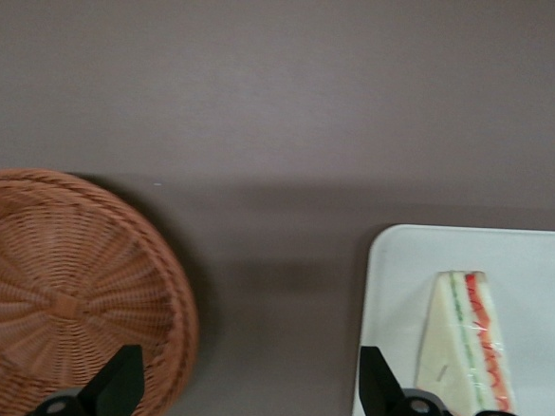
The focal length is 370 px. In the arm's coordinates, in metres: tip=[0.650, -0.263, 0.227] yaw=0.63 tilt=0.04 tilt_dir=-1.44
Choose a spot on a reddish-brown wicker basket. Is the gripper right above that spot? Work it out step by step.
Reddish-brown wicker basket: at (61, 295)
Spot straight below the gripper: (273, 239)
Offset right in the image ≈ -0.227 m
Offset up in the image ≈ -0.058 m
Image right, in the arm's axes = (cos(yaw), sin(yaw)) = (cos(0.63), sin(0.63)) = (0.808, 0.589)
Image up, in the arm's axes = (-sin(yaw), cos(yaw)) = (-0.589, 0.808)
Move = offset right × image right + offset up × image up = -0.227 × (0.808, 0.589) + (-0.058) × (-0.589, 0.808) = (-0.149, -0.181) m
Goal = tip + move = (0.650, -0.263) + (-0.149, -0.181) = (0.501, -0.444) m
Length of the move = √((-0.149)² + (-0.181)²) = 0.234 m
Lined up (within 0.02 m)? 0.234 ≥ 0.02, so no
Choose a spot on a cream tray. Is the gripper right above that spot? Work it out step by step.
Cream tray: at (545, 261)
Spot straight below the gripper: (273, 239)
Offset right in the image ≈ 0.287 m
Offset up in the image ≈ -0.026 m
Image right, in the arm's axes = (cos(yaw), sin(yaw)) = (cos(0.63), sin(0.63)) = (0.808, 0.589)
Image up, in the arm's axes = (-sin(yaw), cos(yaw)) = (-0.589, 0.808)
Move = offset right × image right + offset up × image up = 0.287 × (0.808, 0.589) + (-0.026) × (-0.589, 0.808) = (0.247, 0.148) m
Goal = tip + move = (0.650, -0.263) + (0.247, 0.148) = (0.897, -0.115) m
Length of the move = √(0.247² + 0.148²) = 0.288 m
Lined up (within 0.02 m)? 0.288 ≥ 0.02, so no
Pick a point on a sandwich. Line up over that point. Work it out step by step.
Sandwich: at (464, 342)
Spot straight below the gripper: (273, 239)
Offset right in the image ≈ 0.183 m
Offset up in the image ≈ -0.089 m
Image right, in the arm's axes = (cos(yaw), sin(yaw)) = (cos(0.63), sin(0.63)) = (0.808, 0.589)
Image up, in the arm's axes = (-sin(yaw), cos(yaw)) = (-0.589, 0.808)
Move = offset right × image right + offset up × image up = 0.183 × (0.808, 0.589) + (-0.089) × (-0.589, 0.808) = (0.200, 0.036) m
Goal = tip + move = (0.650, -0.263) + (0.200, 0.036) = (0.850, -0.227) m
Length of the move = √(0.200² + 0.036²) = 0.203 m
Lined up already (within 0.02 m)? 0.203 ≥ 0.02, so no
